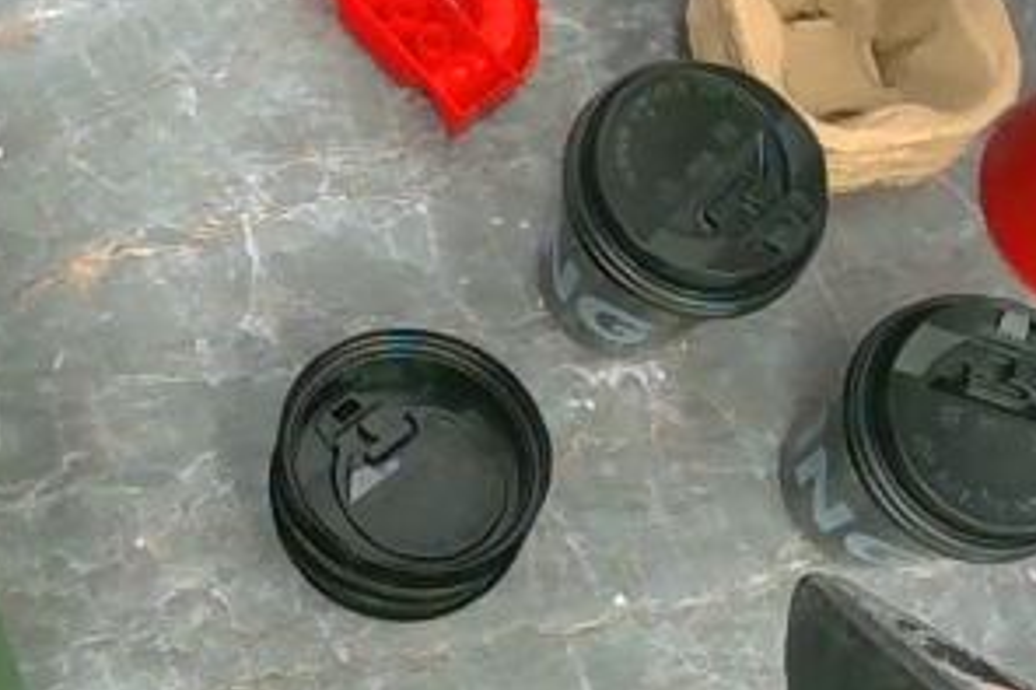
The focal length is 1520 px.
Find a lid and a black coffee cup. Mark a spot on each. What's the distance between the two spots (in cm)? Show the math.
Lid: at (411, 460), depth: about 51.6 cm
Black coffee cup: at (687, 232), depth: about 48.6 cm
Gap across the image: about 11.5 cm
Depth gap = 51.6 - 48.6 = 3.0 cm
Total distance = sqrt(gap across the image^2 + depth gap^2) = sqrt(11.5^2 + 3.0^2) = 11.9 cm
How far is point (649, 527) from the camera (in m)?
0.566
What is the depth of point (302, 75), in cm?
59.2
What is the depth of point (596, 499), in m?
0.566
